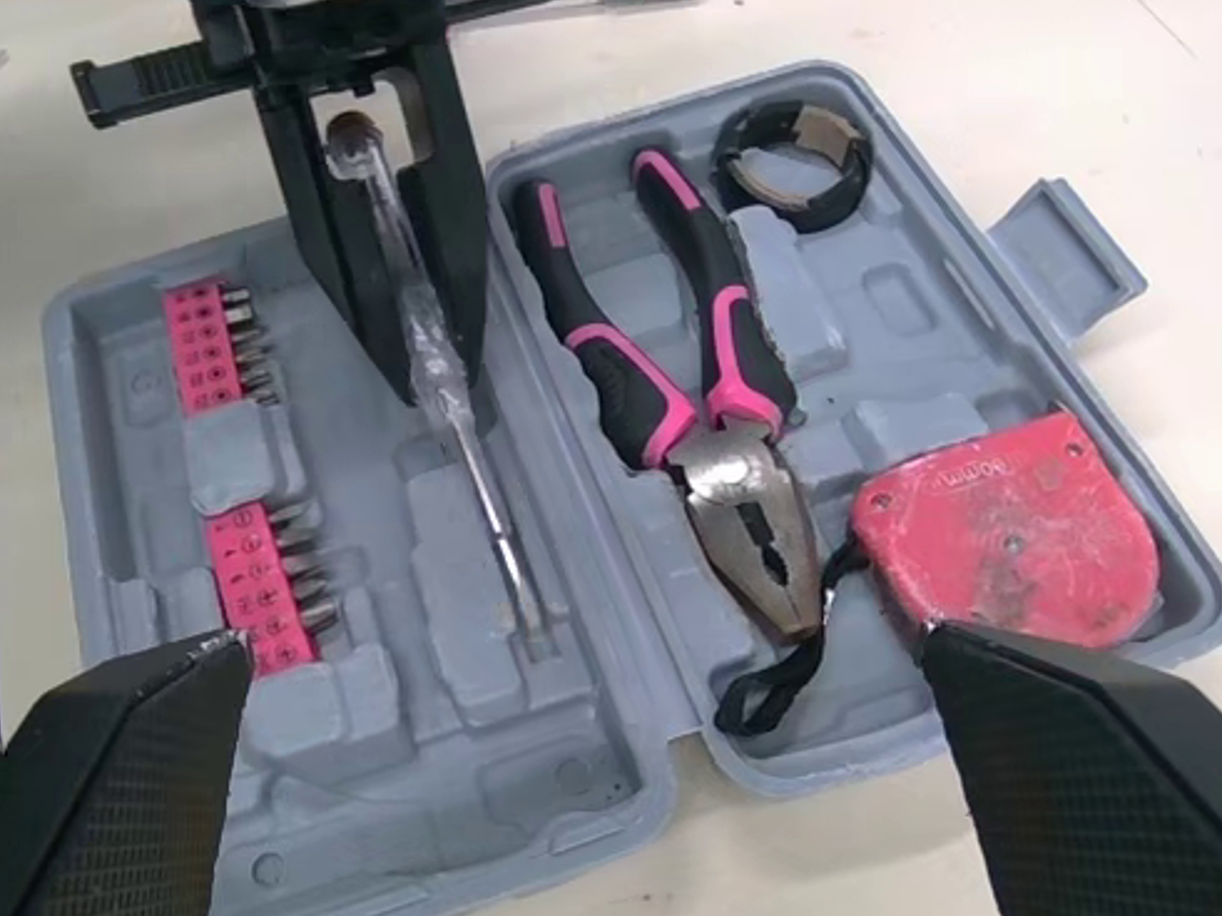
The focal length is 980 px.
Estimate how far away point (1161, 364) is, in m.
0.255
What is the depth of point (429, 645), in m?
0.231
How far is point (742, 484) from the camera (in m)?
0.231
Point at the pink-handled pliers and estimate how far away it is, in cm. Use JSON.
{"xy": [675, 389], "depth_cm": 24.1}
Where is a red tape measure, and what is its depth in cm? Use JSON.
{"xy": [996, 528], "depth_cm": 21.6}
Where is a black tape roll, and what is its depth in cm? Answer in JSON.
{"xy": [800, 160], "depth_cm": 29.0}
